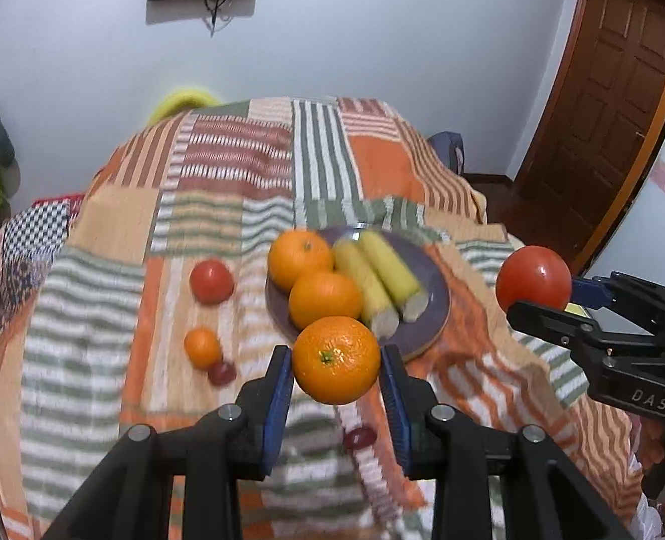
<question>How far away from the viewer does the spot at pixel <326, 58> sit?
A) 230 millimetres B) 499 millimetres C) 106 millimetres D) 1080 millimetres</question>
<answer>D)</answer>
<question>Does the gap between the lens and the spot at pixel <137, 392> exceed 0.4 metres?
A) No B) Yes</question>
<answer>A)</answer>
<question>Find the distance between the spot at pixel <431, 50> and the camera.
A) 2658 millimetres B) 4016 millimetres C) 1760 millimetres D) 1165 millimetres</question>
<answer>D)</answer>
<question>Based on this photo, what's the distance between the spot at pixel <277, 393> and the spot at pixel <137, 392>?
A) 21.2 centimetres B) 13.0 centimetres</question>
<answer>A)</answer>
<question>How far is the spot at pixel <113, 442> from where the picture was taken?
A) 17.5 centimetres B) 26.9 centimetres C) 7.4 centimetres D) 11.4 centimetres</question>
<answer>A)</answer>
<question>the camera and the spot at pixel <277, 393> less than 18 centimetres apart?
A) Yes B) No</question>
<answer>A)</answer>
